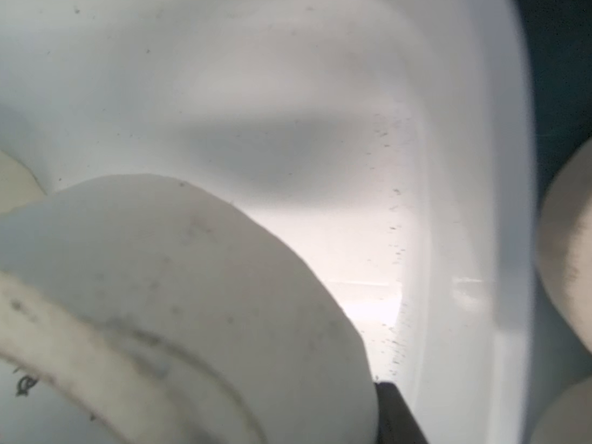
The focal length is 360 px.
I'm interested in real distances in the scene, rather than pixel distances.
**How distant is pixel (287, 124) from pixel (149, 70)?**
84mm

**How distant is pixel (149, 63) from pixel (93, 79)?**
39mm

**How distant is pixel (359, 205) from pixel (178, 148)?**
109mm

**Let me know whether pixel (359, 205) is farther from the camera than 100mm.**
Yes

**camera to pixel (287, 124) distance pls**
194mm

